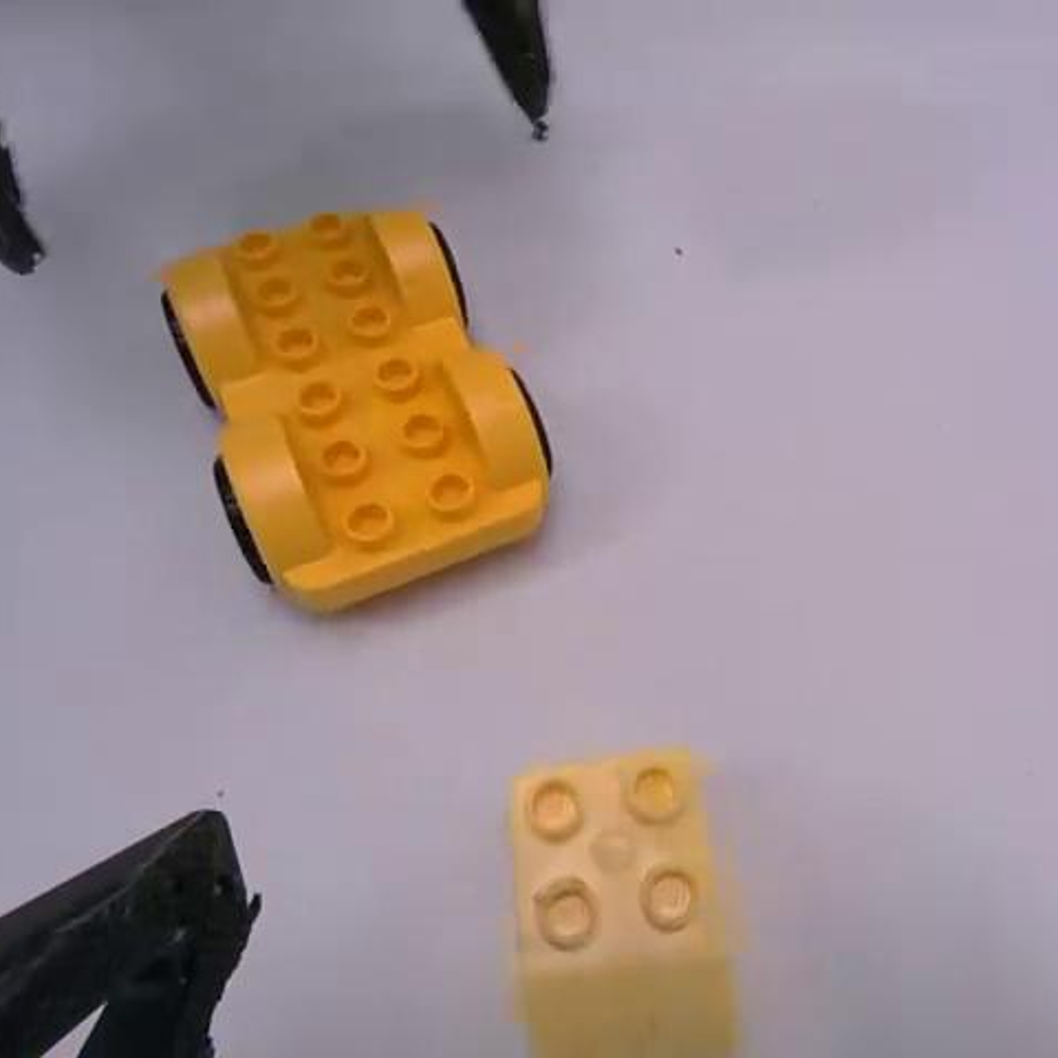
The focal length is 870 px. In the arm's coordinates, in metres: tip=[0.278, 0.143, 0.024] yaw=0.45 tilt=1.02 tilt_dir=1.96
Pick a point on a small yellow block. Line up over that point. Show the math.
Small yellow block: pixel (622, 929)
Going straight down, the gripper lands at: (639, 914)
Gap right in the image: about -0.003 m
Gap up in the image: about -0.002 m
Image right, in the arm's axes = (cos(yaw), sin(yaw)) = (cos(0.45), sin(0.45)) = (0.900, 0.435)
Image up, in the arm's axes = (-sin(yaw), cos(yaw)) = (-0.435, 0.900)
Move = gap right * image right + gap up * image up = -0.003 * (0.900, 0.435) + (-0.002) * (-0.435, 0.900) = (-0.002, -0.003) m
New position = tip + move = (0.278, 0.143) + (-0.002, -0.003) = (0.276, 0.140) m
Distance to move = sqrt((-0.002)^2 + (-0.003)^2) = 0.004 m
Already lined up (within 0.02 m)? 0.004 < 0.02, so yes
